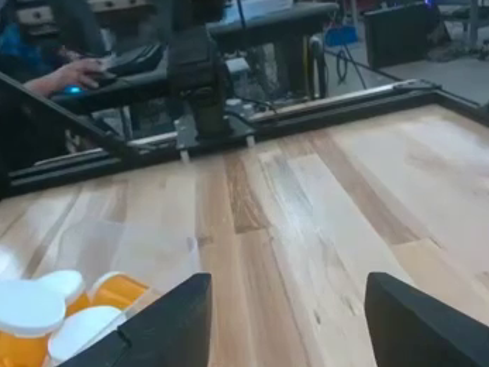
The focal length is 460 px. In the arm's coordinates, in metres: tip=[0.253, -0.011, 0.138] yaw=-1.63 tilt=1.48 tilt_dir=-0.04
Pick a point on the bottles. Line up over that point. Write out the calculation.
Bottles: at (48, 325)
Where the gripper would land: below the image
Gap right in the image ~ -0.141 m
Gap up in the image ~ 0.118 m
Image right, in the arm's axes = (cos(yaw), sin(yaw)) = (cos(-1.63), sin(-1.63)) = (-0.059, -0.998)
Image up, in the arm's axes = (-sin(yaw), cos(yaw)) = (0.998, -0.059)
Move = gap right * image right + gap up * image up = -0.141 * (-0.059, -0.998) + 0.118 * (0.998, -0.059) = (0.126, 0.134) m
New position = tip + move = (0.253, -0.011) + (0.126, 0.134) = (0.379, 0.123) m
Length of the move = sqrt(0.126**2 + 0.134**2) = 0.184 m
Already lined up (within 0.02 m)? 0.184 >= 0.02, so no
